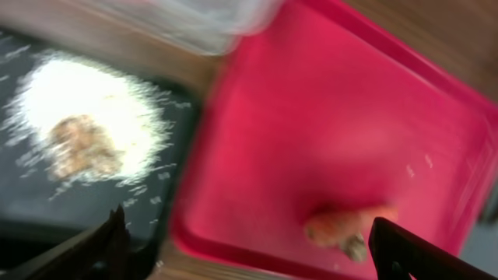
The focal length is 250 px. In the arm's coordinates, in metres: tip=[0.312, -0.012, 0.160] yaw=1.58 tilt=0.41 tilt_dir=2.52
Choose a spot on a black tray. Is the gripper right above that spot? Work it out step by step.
Black tray: at (40, 222)
Spot straight below the gripper: (206, 152)
Gap right in the picture ≈ -0.151 m
Gap up in the picture ≈ -0.060 m
Picture right, in the arm's axes = (cos(yaw), sin(yaw)) = (cos(1.58), sin(1.58)) = (-0.009, 1.000)
Picture up, in the arm's axes = (-sin(yaw), cos(yaw)) = (-1.000, -0.009)
Move = gap right × picture right + gap up × picture up = -0.151 × (-0.009, 1.000) + (-0.060) × (-1.000, -0.009) = (0.061, -0.150) m
New position = tip + move = (0.312, -0.012) + (0.061, -0.150) = (0.373, -0.162) m
Length of the move = √(0.061² + (-0.150)²) = 0.162 m
Lined up (within 0.02 m)? 0.162 ≥ 0.02, so no
